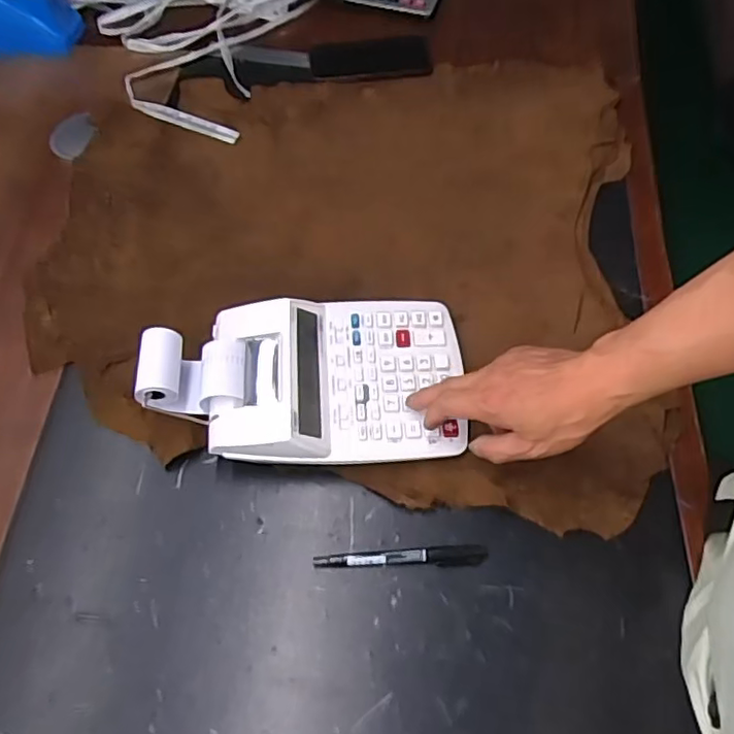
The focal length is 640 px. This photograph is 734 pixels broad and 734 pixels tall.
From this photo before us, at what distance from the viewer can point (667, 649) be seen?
488mm

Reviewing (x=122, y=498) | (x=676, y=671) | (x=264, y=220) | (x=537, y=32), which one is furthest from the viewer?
(x=537, y=32)

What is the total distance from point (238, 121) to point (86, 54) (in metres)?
0.309

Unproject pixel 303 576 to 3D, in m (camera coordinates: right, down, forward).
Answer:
(-0.052, 0.173, 0.525)

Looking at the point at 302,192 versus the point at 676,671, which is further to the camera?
the point at 302,192

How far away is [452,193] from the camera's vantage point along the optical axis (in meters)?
0.722

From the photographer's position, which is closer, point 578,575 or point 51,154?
point 578,575

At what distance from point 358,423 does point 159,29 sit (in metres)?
0.737

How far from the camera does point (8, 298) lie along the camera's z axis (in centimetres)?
69.2

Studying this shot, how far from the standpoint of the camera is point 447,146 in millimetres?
780

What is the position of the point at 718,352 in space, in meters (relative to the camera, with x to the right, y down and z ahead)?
(0.214, -0.009, 0.388)

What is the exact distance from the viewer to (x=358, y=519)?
21.47 inches

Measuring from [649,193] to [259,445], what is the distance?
52.4cm

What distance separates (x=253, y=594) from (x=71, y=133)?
63.4cm

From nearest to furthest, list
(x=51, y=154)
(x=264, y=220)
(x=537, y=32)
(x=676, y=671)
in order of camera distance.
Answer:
(x=676, y=671) < (x=264, y=220) < (x=51, y=154) < (x=537, y=32)

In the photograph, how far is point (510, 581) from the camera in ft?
1.692

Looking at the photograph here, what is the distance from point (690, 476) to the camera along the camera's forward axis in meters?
0.555

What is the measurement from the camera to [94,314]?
0.651 m

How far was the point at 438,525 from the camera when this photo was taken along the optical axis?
1.769 feet

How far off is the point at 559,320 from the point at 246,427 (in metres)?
0.324

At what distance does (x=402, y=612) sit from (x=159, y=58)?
80.9 centimetres

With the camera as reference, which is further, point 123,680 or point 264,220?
point 264,220

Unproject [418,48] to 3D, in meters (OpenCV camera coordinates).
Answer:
(0.072, -0.449, 0.900)
